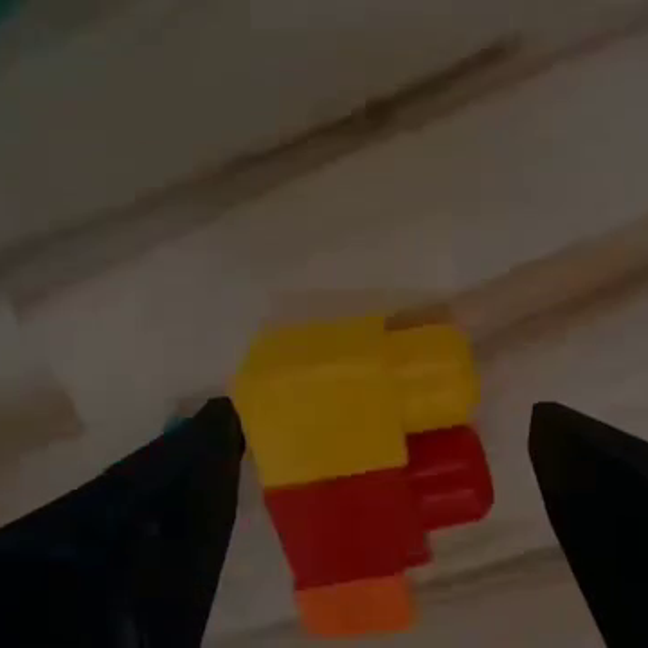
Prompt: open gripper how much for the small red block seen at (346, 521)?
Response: 3.3 centimetres

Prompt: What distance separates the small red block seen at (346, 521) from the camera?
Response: 13.7 centimetres

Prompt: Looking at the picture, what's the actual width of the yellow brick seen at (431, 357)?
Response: 1.8 centimetres

